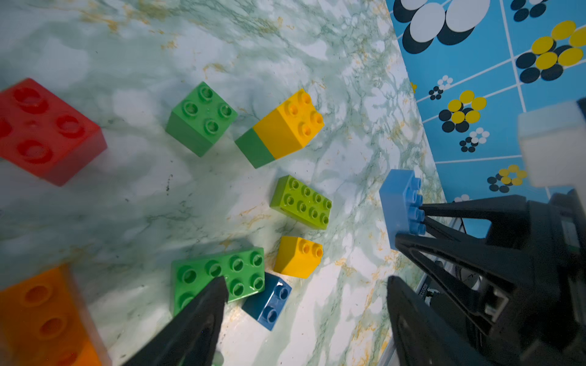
(1) Determine whether the blue brick at [401, 201] is within 2 in of the end-effector fingertips. Return a boolean.
Solution: False
(2) Determine whether the yellow brick at [300, 254] is within 2.1 in of the end-effector fingertips. Return a boolean.
Solution: False
(3) Determine whether the green brick at [298, 201] is within 7.9 in of the end-effector fingertips. Return a boolean.
Solution: True
